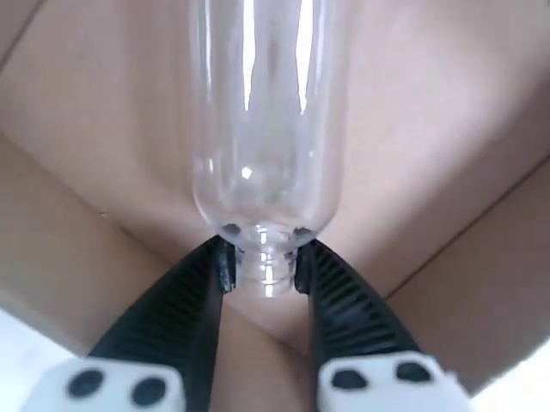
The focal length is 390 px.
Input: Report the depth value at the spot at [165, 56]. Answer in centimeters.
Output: Maybe 12.1 centimeters.
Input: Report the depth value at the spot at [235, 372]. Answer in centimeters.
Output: Maybe 12.1 centimeters.
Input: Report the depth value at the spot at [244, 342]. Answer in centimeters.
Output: Maybe 13.6 centimeters.
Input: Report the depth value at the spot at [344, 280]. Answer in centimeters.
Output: Maybe 10.9 centimeters.
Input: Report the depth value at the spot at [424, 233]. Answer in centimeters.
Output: Maybe 14.0 centimeters.
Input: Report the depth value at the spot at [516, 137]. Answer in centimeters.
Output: Maybe 13.0 centimeters.
